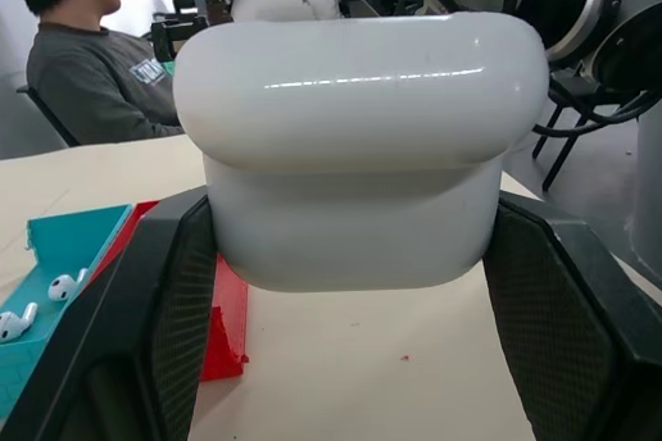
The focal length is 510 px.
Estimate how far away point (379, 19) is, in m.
0.076
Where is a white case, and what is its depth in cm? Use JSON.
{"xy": [354, 142], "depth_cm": 7.1}
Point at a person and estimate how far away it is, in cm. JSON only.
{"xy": [78, 53], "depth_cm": 95.8}
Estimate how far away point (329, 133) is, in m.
0.071
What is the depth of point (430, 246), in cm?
8.4
